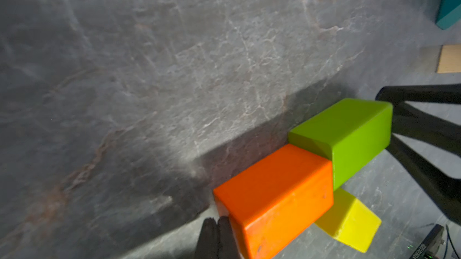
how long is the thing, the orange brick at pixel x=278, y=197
5.9 cm
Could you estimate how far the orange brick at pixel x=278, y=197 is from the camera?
8.6 cm
